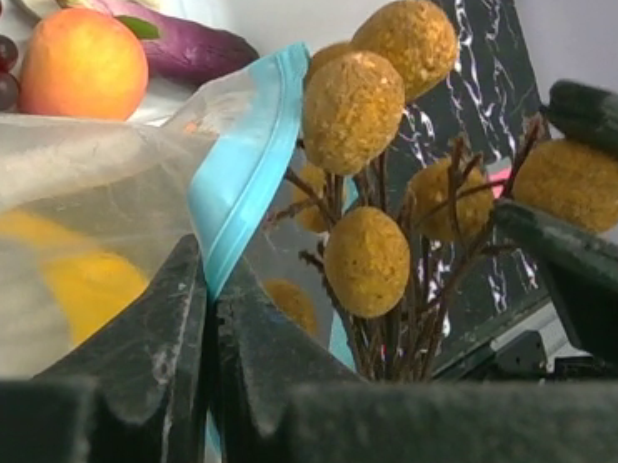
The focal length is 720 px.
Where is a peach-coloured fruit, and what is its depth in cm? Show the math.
Location: (84, 67)
Endpoints: (25, 59), (148, 67)
Size in pixels = √((148 - 25)² + (67 - 59)²) = 123 px
Physical size ≈ 6.5 cm
Distance from the camera = focal length · physical size / size in pixels = 720 · 6.5 / 123 = 38.0 cm
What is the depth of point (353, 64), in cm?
14.8
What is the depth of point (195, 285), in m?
0.111
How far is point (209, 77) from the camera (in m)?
0.464
